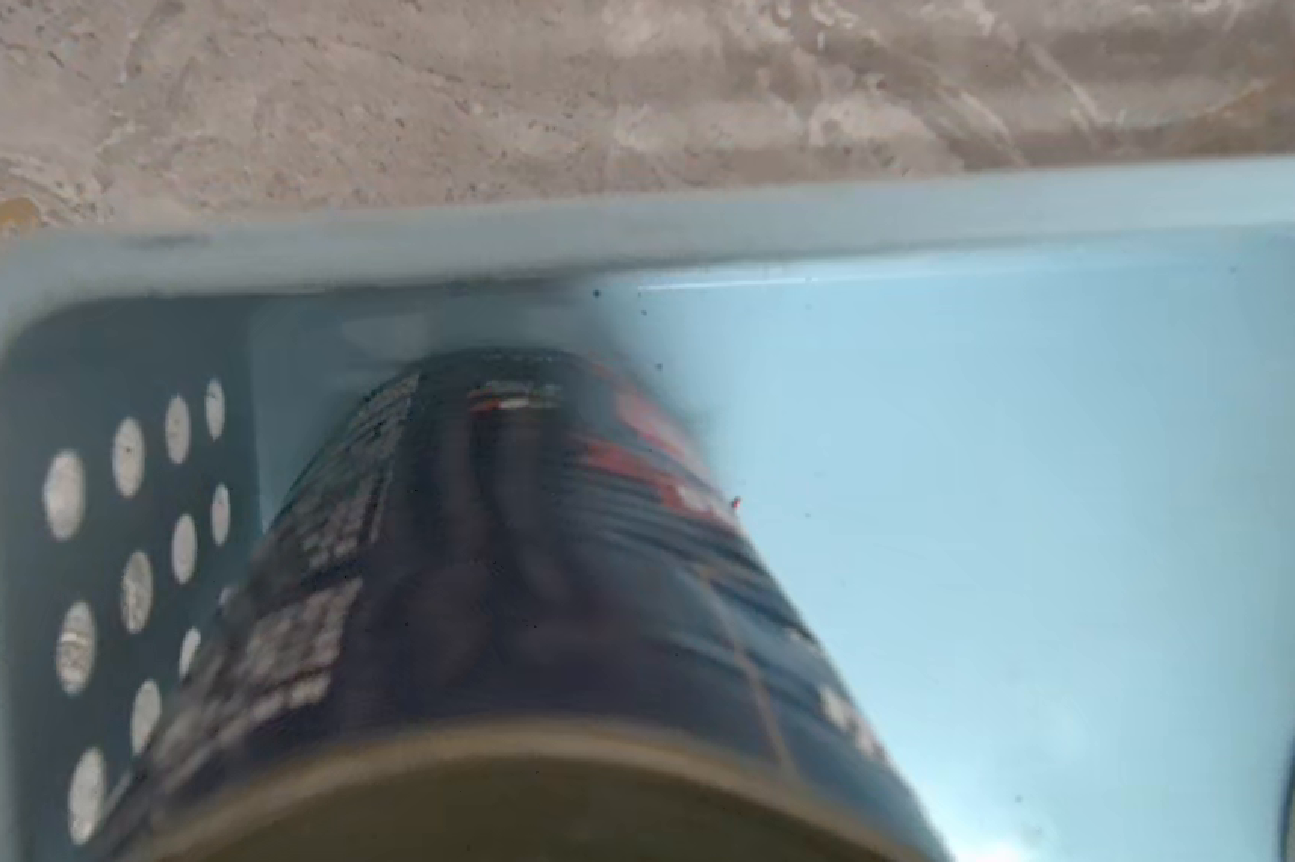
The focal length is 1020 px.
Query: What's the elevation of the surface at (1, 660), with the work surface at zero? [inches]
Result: 3.2 in
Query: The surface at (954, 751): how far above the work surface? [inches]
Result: 0.0 in
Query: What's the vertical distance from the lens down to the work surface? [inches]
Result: 6.6 in
